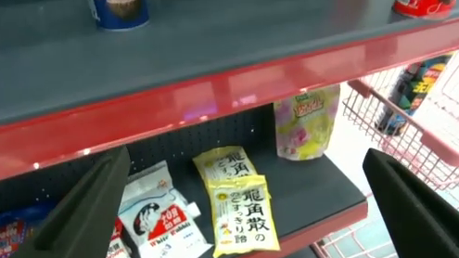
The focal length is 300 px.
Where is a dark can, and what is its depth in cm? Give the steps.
Location: (120, 14)
Edge pixels: (93, 14), (147, 14)
Size in pixels = 147 - 93 = 54 px
Physical size ≈ 6.5 cm
Depth = focal length * physical size / size in pixels = 300 * 6.5 / 54 = 36.1 cm
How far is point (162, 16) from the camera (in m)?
0.39
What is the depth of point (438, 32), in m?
0.37
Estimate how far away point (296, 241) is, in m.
0.65
